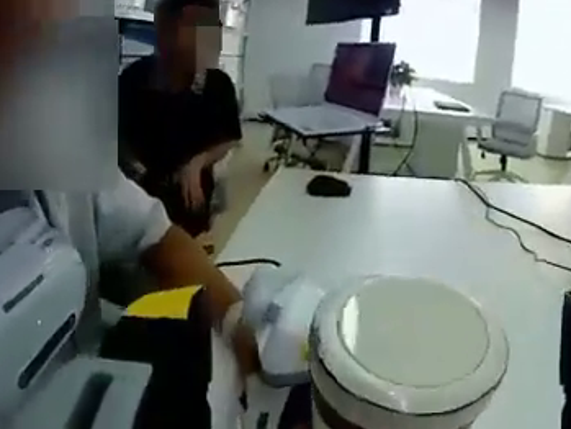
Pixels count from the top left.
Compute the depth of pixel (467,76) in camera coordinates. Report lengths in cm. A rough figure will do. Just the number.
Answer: 400
